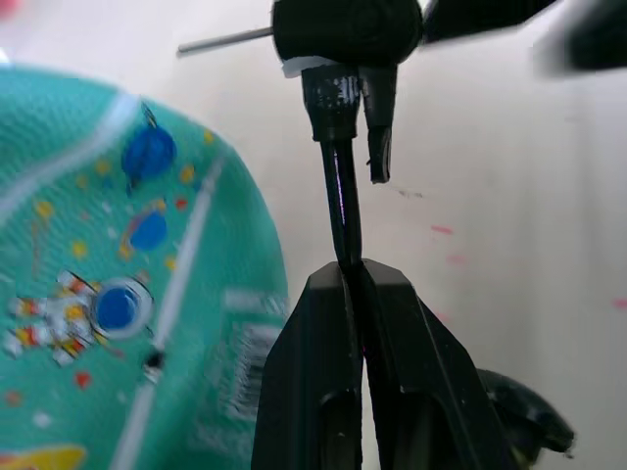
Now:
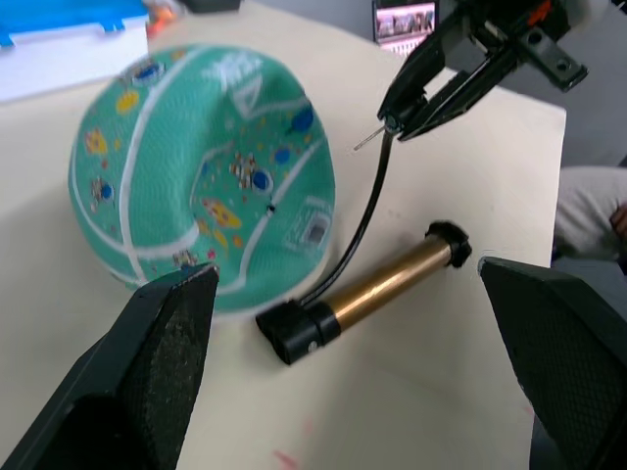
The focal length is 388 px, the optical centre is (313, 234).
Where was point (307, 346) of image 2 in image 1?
out of view
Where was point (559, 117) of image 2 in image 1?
out of view
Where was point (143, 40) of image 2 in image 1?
out of view
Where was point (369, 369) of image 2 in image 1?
out of view
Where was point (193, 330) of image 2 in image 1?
on the gripper
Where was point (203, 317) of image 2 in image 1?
on the gripper
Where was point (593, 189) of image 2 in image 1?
out of view
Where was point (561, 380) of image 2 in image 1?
on the gripper
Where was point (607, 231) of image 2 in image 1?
out of view
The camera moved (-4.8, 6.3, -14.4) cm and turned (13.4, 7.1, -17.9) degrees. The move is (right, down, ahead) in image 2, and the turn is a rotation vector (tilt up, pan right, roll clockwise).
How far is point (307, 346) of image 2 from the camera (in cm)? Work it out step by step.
Match in image 1: out of view, so can't triangulate
Depth by eye ≈ 25.8 cm
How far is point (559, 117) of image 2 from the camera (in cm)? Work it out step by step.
Match in image 1: out of view, so can't triangulate
Depth by eye ≈ 65.0 cm
